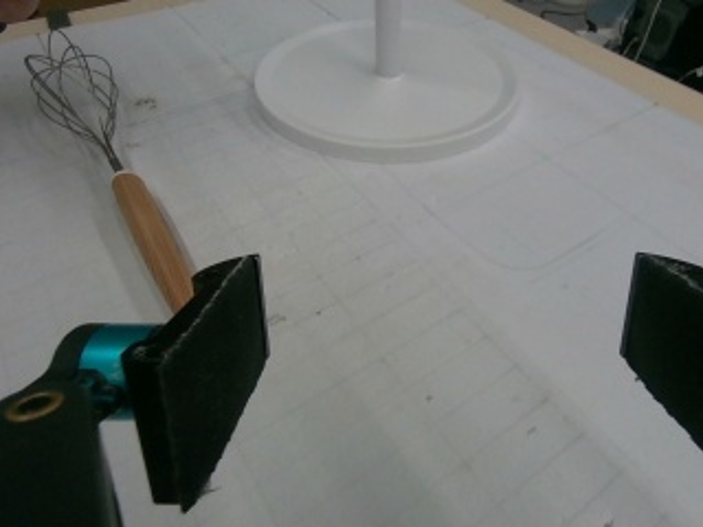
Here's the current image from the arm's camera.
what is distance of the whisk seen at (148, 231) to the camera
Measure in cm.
25 cm.

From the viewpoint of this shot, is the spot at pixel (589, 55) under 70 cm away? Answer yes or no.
Yes

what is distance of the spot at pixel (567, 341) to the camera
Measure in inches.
The depth is 9 in.

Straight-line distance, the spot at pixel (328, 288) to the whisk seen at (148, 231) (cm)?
Close to 10 cm.

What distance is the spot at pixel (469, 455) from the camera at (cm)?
The spot at pixel (469, 455) sits about 18 cm away.

